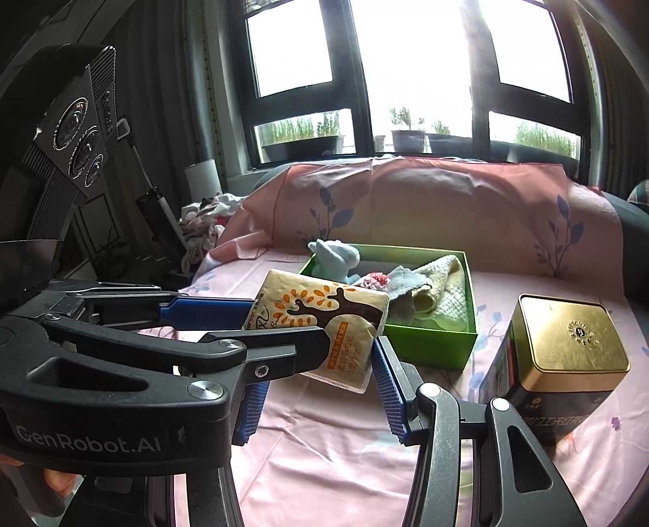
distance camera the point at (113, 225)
Approximately 1.682 metres.
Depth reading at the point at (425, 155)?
Roughly 1.071 metres from the viewpoint.
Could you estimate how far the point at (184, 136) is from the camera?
I'd estimate 1.083 metres.
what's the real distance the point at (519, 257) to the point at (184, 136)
Just about 1.568 metres.
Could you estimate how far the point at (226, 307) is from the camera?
The point at (226, 307) sits about 0.131 metres away.
